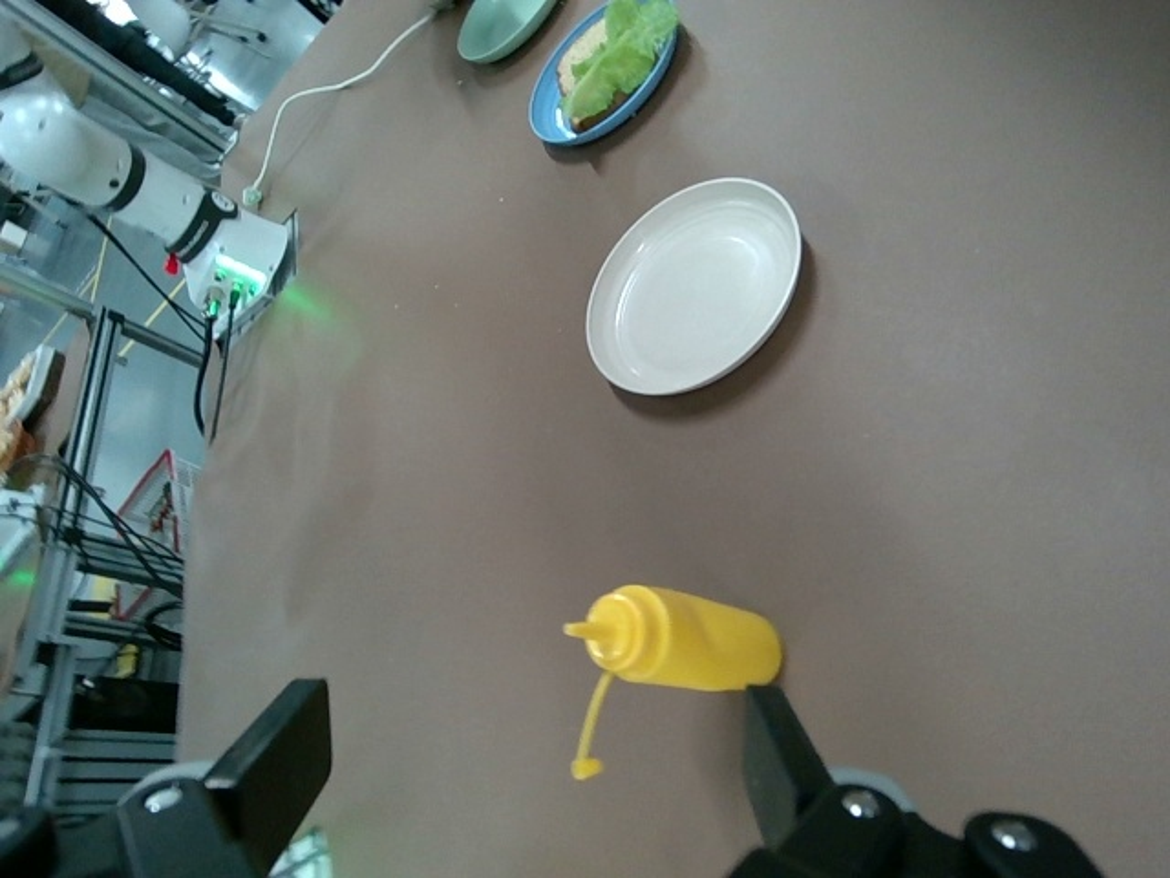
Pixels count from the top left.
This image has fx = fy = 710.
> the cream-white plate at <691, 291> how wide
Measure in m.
0.199 metres
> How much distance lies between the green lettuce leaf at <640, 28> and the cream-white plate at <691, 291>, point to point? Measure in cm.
32.6 centimetres
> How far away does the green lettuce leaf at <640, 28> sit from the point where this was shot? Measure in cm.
72.4 centimetres
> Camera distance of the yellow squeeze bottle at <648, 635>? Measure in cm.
34.4 centimetres
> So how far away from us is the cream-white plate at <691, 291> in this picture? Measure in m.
0.598 metres
